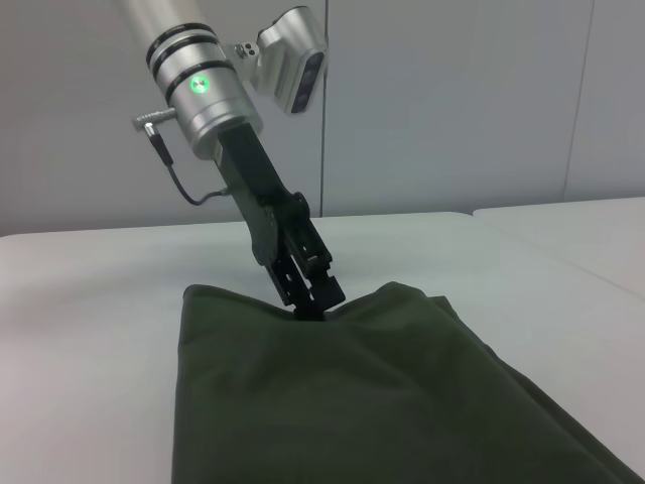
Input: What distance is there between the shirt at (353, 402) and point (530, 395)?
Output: Approximately 0.111 m.
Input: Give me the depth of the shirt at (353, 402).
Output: Somewhere near 0.366 m.
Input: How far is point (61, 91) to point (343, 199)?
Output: About 0.368 m, straight-line.
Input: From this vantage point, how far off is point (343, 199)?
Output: About 0.839 m.
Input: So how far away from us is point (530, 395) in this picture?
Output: Looks like 0.380 m.
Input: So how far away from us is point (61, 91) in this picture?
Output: I'd estimate 0.694 m.
